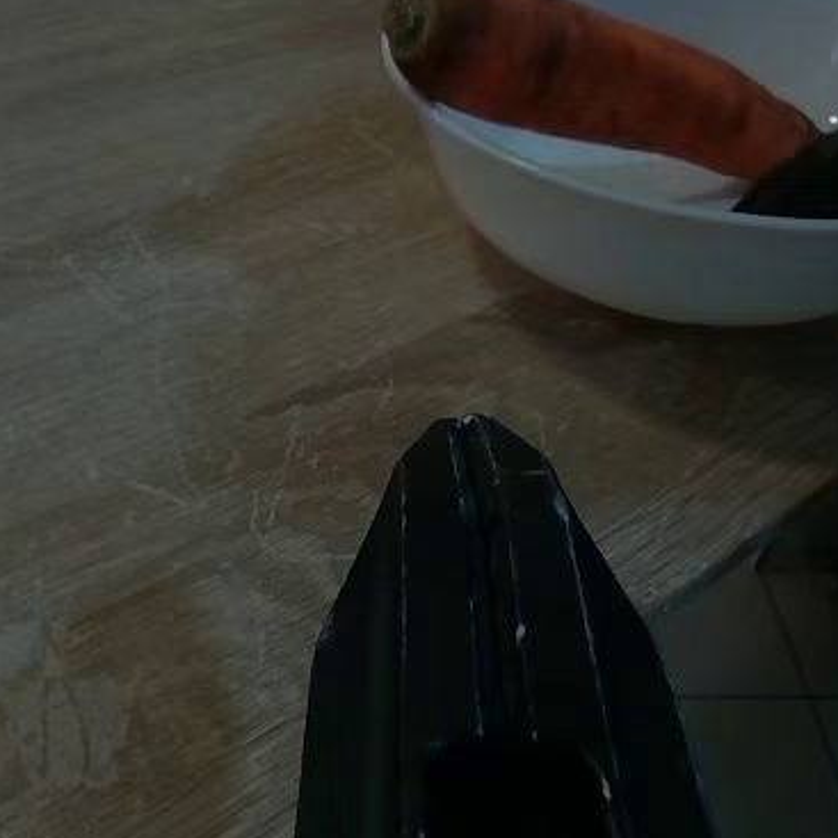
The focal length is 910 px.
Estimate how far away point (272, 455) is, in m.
0.184
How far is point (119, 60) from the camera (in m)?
0.325
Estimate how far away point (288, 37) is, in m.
0.343
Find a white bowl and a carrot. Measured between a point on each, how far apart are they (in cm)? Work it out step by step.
White bowl: pixel (633, 231), depth ≈ 17.1 cm
Carrot: pixel (496, 49), depth ≈ 18.5 cm
Gap in the image plane ≈ 4.6 cm
Depth gap = 18.5 − 17.1 = 1.4 cm
Straight-line distance = √(gap in the image plane² + depth gap²) = √(4.6² + 1.4²) = 4.8 cm
